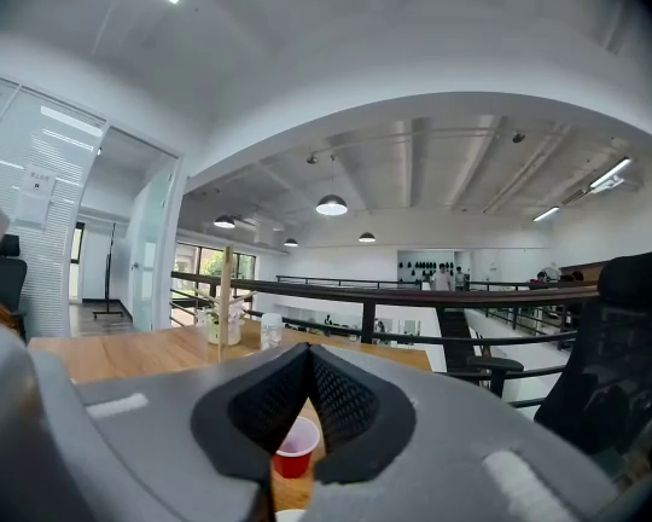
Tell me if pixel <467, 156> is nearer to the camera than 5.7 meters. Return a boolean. True
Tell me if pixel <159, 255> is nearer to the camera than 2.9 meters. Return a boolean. True
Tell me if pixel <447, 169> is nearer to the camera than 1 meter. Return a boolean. False
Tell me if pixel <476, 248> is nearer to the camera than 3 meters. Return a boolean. False
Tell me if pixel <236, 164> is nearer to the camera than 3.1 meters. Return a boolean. True
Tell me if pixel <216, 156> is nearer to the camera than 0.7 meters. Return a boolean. False
